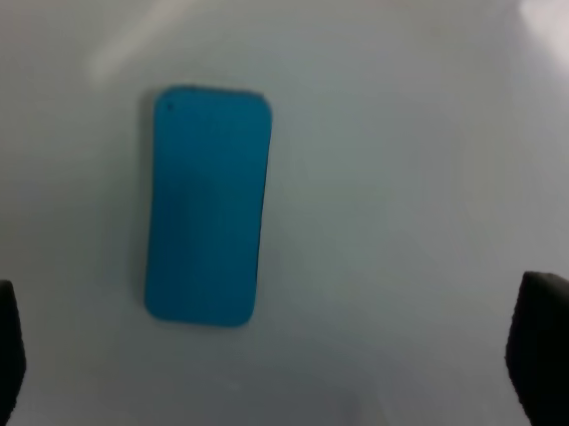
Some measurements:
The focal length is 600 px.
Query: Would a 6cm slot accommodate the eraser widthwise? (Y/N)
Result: Y
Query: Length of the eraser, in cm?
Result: 10.2cm
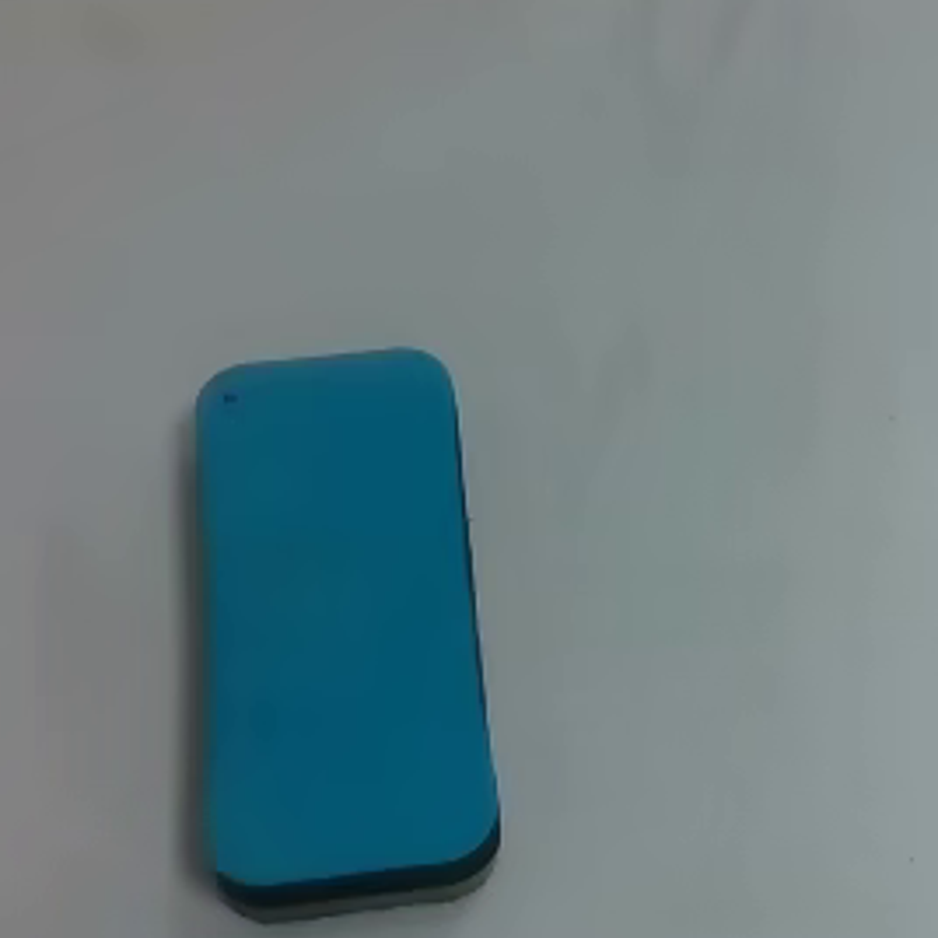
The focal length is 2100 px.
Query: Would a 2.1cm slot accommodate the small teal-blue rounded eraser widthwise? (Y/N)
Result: N
